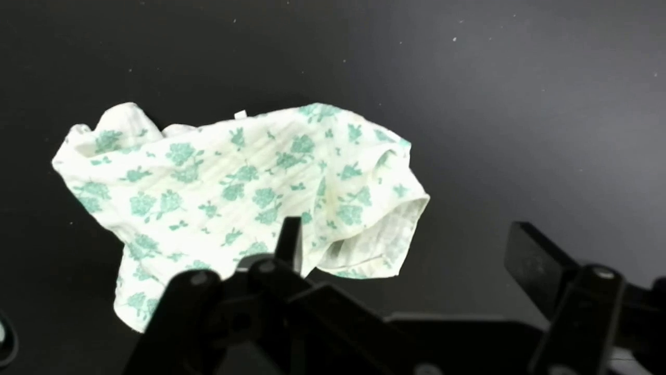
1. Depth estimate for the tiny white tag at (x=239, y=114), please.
248 millimetres
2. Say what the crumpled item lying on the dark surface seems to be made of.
Thin woven fabric.
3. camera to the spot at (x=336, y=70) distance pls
242 millimetres
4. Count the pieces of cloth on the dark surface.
There is one piece of cloth.
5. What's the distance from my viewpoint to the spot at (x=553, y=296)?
128 millimetres
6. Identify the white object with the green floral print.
It is a crumpled piece of cloth.
